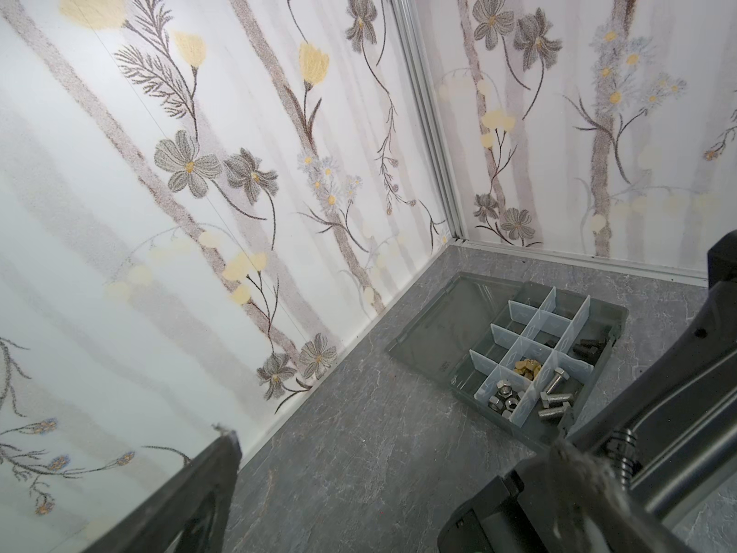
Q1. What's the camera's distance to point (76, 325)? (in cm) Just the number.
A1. 49.7

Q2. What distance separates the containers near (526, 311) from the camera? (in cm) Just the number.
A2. 60.0

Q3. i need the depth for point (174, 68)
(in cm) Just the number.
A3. 50.5

